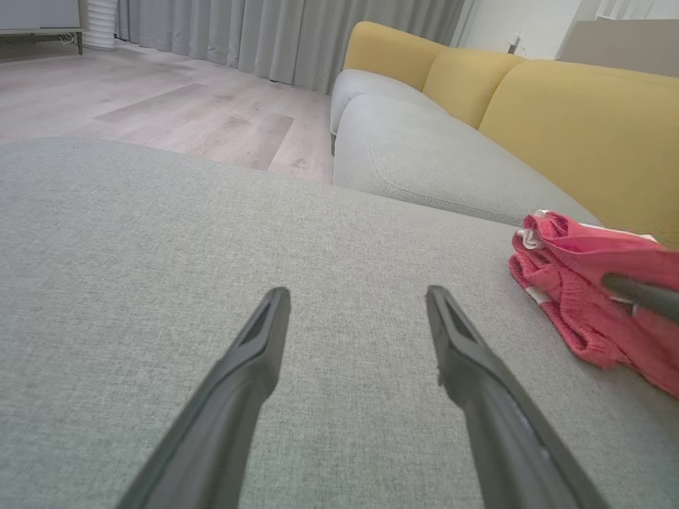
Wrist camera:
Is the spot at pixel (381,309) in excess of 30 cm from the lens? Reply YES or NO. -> NO
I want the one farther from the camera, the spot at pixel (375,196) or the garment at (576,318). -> The spot at pixel (375,196)
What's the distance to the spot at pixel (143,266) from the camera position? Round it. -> 21 cm
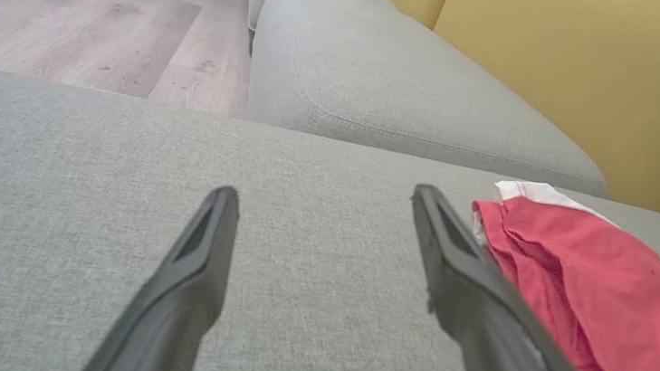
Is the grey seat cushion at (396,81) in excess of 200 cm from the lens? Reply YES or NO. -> NO
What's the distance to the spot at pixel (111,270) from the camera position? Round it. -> 20 cm
